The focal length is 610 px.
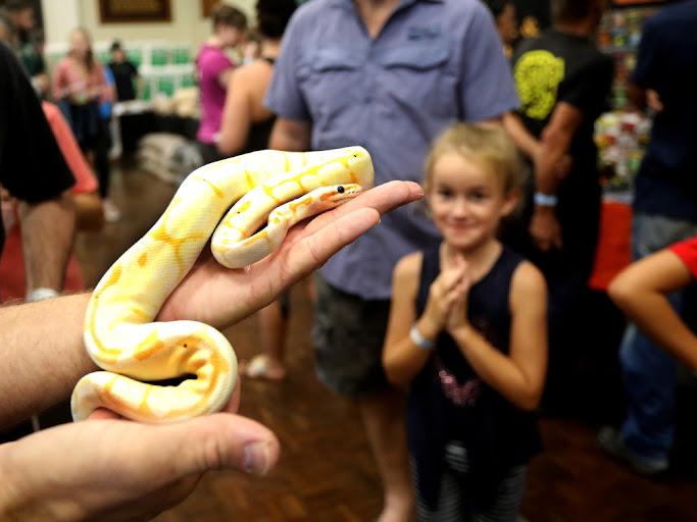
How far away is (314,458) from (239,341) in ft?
4.23

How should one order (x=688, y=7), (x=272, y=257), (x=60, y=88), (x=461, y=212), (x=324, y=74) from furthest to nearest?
(x=60, y=88), (x=688, y=7), (x=324, y=74), (x=461, y=212), (x=272, y=257)

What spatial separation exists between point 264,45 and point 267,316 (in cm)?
128

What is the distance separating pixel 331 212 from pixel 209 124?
2.70m

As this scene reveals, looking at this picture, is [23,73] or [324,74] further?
[324,74]

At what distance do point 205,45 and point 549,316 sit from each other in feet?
8.81

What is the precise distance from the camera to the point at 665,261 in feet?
4.47

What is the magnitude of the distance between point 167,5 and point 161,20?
11.9 inches

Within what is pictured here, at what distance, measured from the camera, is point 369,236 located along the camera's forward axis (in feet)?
5.76

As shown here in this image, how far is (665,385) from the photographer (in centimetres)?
228

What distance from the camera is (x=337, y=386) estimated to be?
1932mm

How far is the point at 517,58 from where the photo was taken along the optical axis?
8.69 ft

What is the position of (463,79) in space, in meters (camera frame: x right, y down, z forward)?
(0.33, -0.52, 1.73)

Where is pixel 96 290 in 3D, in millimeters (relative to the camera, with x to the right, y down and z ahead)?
(-373, 43, 909)

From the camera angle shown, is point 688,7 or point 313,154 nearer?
point 313,154

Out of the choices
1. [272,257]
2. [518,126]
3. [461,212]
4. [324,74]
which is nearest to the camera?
[272,257]

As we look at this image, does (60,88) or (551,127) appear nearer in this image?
(551,127)

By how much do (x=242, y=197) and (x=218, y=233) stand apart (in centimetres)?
11

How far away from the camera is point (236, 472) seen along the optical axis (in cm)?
231

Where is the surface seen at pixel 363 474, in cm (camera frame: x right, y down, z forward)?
(6, 83, 236)

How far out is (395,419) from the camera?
1.96 metres

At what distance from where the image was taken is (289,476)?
233 cm

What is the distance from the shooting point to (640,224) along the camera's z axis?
229cm
